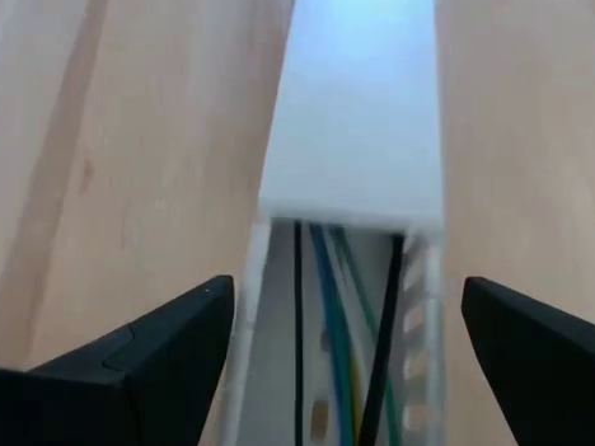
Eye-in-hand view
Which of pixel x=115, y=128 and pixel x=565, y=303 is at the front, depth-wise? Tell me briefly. Pixel x=565, y=303, I think.
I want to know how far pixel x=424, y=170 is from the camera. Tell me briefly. Around 114 mm.
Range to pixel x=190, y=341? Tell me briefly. Looks like 79 mm.
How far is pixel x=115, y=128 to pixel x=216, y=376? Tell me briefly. 125 mm
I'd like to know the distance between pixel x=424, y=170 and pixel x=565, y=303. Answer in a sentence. I get 89 mm.
